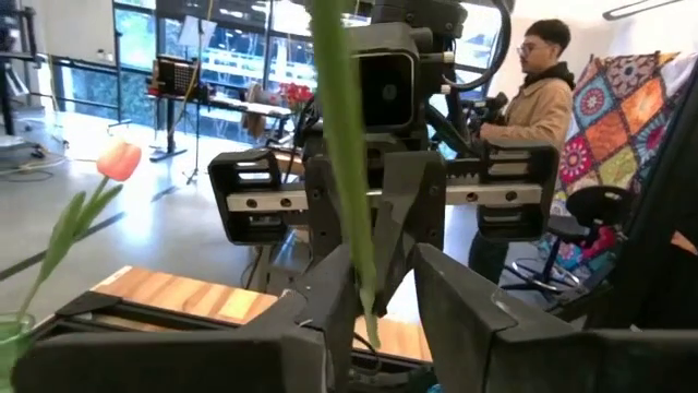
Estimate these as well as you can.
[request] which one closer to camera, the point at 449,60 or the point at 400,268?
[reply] the point at 400,268
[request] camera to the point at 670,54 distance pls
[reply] approximately 2.21 meters
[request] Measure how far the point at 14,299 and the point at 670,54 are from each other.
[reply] approximately 3.93 meters
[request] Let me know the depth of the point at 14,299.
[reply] approximately 1.68 meters
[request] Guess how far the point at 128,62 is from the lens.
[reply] approximately 4.45 meters
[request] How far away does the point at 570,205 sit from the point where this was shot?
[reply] approximately 2.25 meters
